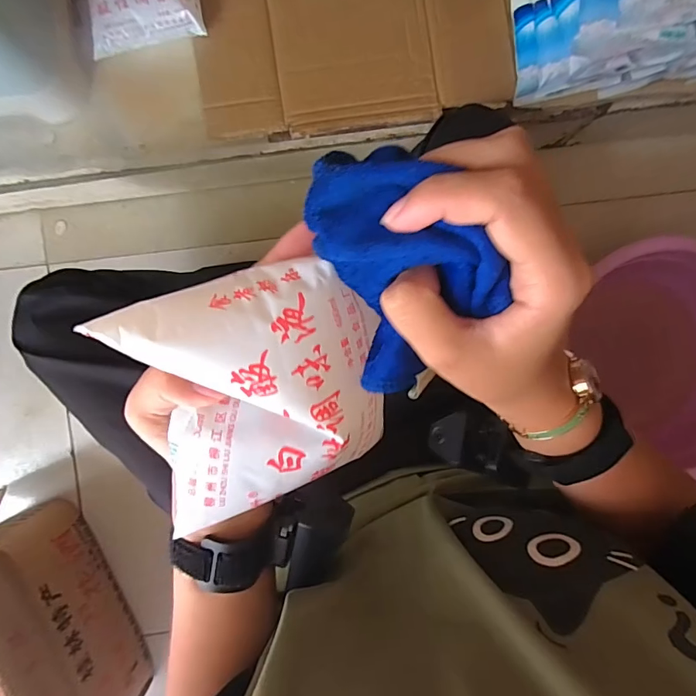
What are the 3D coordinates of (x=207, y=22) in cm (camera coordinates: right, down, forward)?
(-16.7, -38.9, 53.2)

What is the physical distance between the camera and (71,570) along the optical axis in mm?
627

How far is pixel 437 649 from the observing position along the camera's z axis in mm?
206

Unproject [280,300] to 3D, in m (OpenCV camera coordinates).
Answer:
(-0.027, -0.019, 0.176)

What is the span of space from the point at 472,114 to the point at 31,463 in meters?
0.819

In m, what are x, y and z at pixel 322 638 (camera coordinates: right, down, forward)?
(-0.012, 0.143, 0.220)

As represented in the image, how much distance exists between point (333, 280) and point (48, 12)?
1.852 ft

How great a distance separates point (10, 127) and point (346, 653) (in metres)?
0.655

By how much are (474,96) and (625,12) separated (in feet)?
0.541

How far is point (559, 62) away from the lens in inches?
19.38

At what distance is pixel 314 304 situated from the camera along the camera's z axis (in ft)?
0.591

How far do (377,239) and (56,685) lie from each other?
674 mm

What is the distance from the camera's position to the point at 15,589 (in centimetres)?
53.4

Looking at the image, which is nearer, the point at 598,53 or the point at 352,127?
the point at 598,53

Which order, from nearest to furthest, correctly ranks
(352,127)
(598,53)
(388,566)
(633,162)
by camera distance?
(388,566), (598,53), (352,127), (633,162)

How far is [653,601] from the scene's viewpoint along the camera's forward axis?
18.9 cm

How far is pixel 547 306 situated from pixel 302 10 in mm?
572

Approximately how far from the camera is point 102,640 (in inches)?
24.80

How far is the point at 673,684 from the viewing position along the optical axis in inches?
6.20

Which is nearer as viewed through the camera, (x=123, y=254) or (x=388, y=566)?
(x=388, y=566)

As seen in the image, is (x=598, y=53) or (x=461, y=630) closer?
(x=461, y=630)

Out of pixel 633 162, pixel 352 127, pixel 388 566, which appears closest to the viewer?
pixel 388 566

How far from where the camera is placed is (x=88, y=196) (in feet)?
2.128
